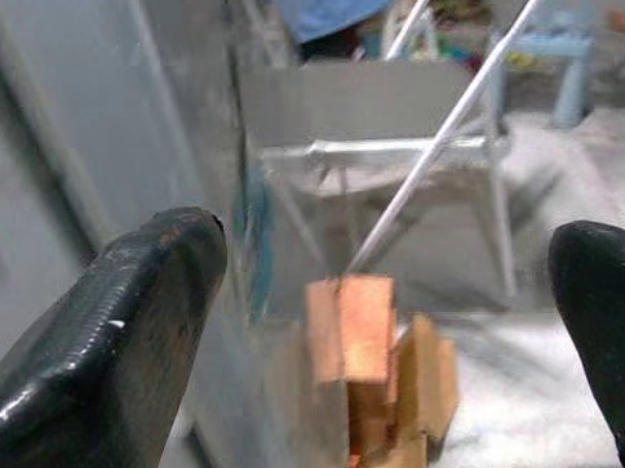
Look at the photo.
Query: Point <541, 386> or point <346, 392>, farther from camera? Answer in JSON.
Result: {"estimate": "point <541, 386>"}
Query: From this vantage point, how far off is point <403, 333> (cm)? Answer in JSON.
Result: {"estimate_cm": 102}
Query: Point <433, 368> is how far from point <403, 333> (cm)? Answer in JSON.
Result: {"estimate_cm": 12}
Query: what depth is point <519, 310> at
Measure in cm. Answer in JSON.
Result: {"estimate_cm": 103}
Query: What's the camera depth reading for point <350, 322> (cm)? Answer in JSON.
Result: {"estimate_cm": 82}
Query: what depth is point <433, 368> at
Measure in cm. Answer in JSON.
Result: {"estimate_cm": 92}
